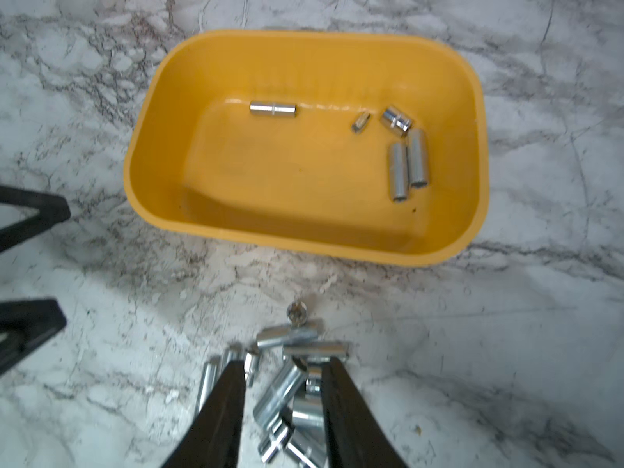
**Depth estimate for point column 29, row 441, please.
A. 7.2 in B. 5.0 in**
A

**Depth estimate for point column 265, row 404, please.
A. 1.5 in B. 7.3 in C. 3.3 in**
B

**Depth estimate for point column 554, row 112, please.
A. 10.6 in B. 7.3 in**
A

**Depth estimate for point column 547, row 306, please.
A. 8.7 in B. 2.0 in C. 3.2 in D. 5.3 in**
A

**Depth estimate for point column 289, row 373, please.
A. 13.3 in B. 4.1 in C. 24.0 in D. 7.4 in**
D

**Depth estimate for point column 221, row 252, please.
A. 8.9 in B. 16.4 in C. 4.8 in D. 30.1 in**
A

